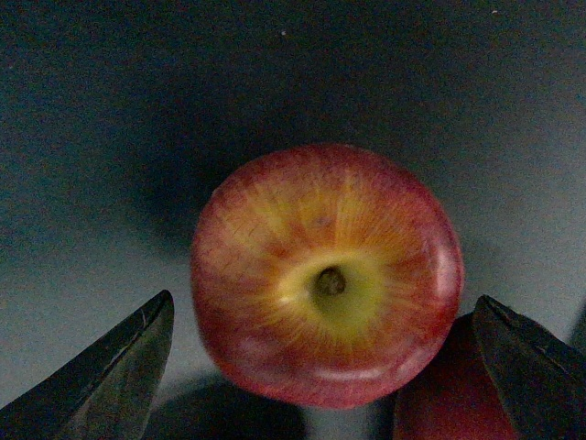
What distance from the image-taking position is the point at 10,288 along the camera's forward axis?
128 millimetres

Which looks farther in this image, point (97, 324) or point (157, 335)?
point (97, 324)

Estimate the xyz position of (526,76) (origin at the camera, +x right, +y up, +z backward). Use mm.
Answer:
(108, 69, -168)

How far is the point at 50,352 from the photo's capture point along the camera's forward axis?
0.133 m

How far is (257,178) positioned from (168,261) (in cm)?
6.9

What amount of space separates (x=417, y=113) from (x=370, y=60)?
30 mm

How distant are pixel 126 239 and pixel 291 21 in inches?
4.16

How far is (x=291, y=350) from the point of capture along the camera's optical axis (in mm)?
86

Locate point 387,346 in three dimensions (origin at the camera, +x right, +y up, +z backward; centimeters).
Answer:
(2.3, -3.0, -8.9)

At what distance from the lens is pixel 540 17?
6.63 inches

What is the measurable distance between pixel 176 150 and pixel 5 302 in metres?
0.081

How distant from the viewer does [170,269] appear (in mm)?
139

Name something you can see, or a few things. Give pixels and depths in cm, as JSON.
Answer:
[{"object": "darker red fruit", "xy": [439, 403], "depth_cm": 12.3}, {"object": "dark table", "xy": [275, 73], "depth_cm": 14.3}, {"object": "apple", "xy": [325, 275], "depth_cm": 9.0}]

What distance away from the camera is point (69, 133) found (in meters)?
0.127

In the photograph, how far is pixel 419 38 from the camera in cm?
15.6

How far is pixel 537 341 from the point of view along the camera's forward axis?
8.0 cm

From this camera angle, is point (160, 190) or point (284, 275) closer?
point (284, 275)

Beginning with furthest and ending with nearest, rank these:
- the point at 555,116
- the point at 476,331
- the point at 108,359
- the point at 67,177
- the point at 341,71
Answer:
the point at 555,116, the point at 341,71, the point at 67,177, the point at 476,331, the point at 108,359
